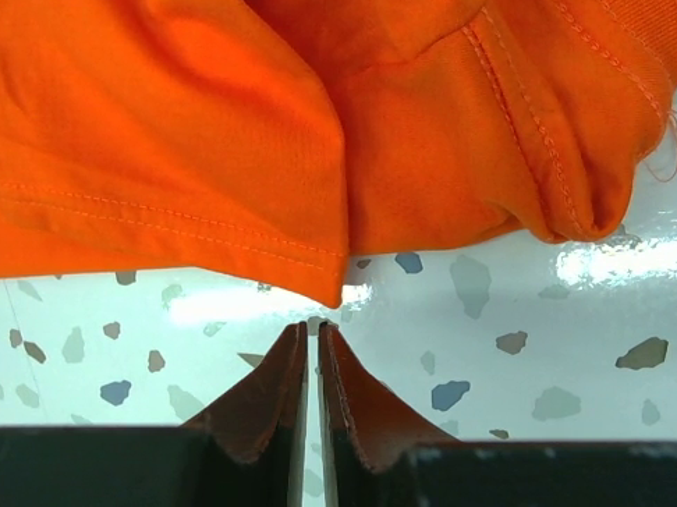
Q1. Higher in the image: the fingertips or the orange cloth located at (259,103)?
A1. The orange cloth located at (259,103)

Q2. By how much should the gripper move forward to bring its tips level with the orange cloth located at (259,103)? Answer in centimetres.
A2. Approx. 6.5cm

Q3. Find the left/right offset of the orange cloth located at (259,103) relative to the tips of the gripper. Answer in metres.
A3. Left: 0.016m

